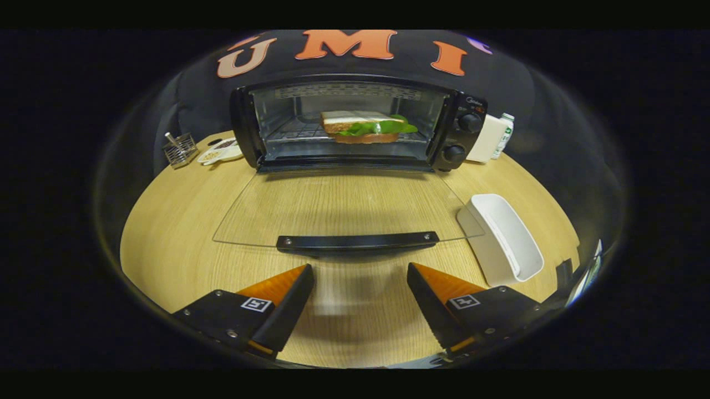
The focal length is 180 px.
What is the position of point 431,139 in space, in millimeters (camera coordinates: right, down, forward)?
(120, -130, 268)

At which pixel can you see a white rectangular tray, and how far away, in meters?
(507, 235), 0.194 meters

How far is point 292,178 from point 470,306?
0.299 metres

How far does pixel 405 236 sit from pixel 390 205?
3.15 inches

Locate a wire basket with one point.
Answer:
(180, 149)

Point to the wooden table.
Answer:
[166, 221]

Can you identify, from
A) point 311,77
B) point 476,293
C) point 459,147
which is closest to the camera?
point 476,293

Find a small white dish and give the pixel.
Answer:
(222, 151)

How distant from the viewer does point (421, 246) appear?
180 mm

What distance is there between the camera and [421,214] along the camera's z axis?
0.243 meters

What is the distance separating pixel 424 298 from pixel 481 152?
413 mm

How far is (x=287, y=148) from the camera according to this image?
285mm

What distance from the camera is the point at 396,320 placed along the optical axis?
13.5 cm

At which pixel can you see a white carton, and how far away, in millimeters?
(488, 139), 312 millimeters

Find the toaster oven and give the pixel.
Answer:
[358,124]

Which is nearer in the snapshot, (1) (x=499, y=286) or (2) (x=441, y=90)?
(1) (x=499, y=286)

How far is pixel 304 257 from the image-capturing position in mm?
183

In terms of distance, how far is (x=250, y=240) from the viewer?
190 millimetres

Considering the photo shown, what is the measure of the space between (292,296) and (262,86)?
281mm

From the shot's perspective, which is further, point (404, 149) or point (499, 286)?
point (404, 149)

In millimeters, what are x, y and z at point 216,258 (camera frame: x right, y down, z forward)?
(-176, 73, 162)

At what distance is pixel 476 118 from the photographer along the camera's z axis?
0.200m

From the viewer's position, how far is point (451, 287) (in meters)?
0.096
